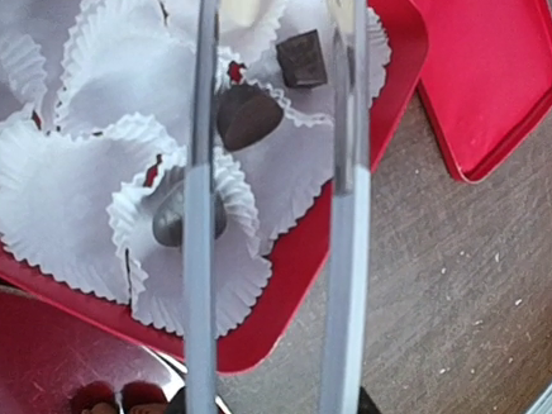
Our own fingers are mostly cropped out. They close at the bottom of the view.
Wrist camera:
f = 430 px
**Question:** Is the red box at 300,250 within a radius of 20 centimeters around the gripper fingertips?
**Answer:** Yes

